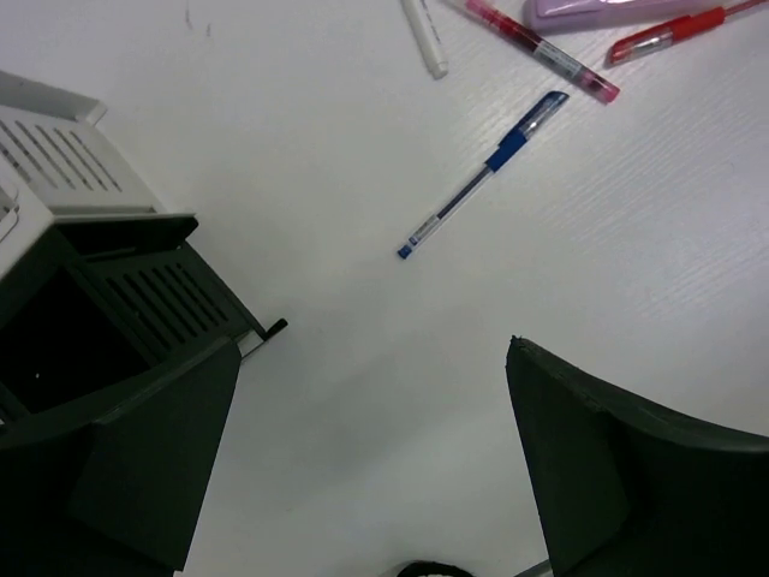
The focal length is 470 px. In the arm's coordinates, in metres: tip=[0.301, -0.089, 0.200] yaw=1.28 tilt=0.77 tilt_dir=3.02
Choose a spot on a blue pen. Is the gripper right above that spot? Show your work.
Blue pen: at (481, 182)
Spot straight below the gripper: (421, 283)
Offset right in the image ~ 0.042 m
Offset up in the image ~ 0.070 m
Image right, in the arm's axes = (cos(yaw), sin(yaw)) = (cos(1.28), sin(1.28)) = (0.287, 0.958)
Image up, in the arm's axes = (-sin(yaw), cos(yaw)) = (-0.958, 0.287)
Move = offset right * image right + offset up * image up = 0.042 * (0.287, 0.958) + 0.070 * (-0.958, 0.287) = (-0.055, 0.060) m
Target = tip + move = (0.301, -0.089) + (-0.055, 0.060) = (0.246, -0.029) m
Distance to move = sqrt((-0.055)**2 + 0.060**2) = 0.081 m
Lined up (within 0.02 m)? 0.081 >= 0.02, so no
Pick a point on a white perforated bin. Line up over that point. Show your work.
White perforated bin: at (60, 158)
Spot straight below the gripper: (421, 283)
Offset right in the image ~ -0.205 m
Offset up in the image ~ 0.083 m
Image right, in the arm's axes = (cos(yaw), sin(yaw)) = (cos(1.28), sin(1.28)) = (0.287, 0.958)
Image up, in the arm's axes = (-sin(yaw), cos(yaw)) = (-0.958, 0.287)
Move = offset right * image right + offset up * image up = -0.205 * (0.287, 0.958) + 0.083 * (-0.958, 0.287) = (-0.138, -0.173) m
Target = tip + move = (0.301, -0.089) + (-0.138, -0.173) = (0.163, -0.262) m
Distance to move = sqrt((-0.138)**2 + (-0.173)**2) = 0.221 m
Lined up before moving (within 0.02 m)? 0.221 >= 0.02, so no
